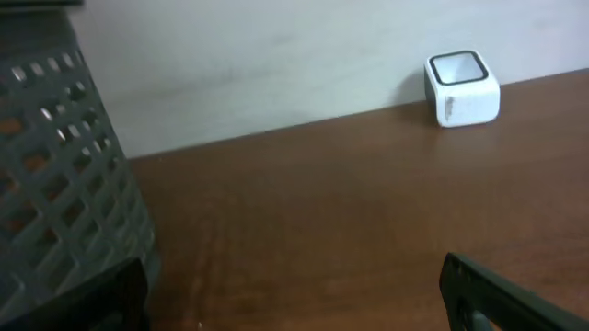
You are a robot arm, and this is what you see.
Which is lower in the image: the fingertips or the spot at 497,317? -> the spot at 497,317
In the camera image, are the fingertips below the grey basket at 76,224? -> yes
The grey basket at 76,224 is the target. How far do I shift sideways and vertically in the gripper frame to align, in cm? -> 16.4 cm to the left / 6.5 cm down
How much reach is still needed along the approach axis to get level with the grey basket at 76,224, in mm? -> 109 mm
